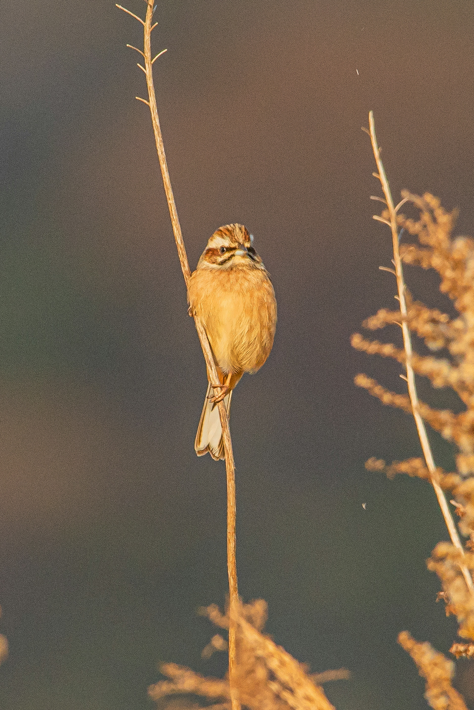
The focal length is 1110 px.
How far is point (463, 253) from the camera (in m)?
0.659
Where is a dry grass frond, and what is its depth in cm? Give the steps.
Location: (417, 361)
Edges: (352, 337), (462, 381)
Size in pixels = √((462 - 352)² + (381 - 337)²) = 118 px
Physical size ≈ 7.0 cm
Depth = focal length · physical size / size in pixels = 1110 · 7.0 / 118 = 65.8 cm
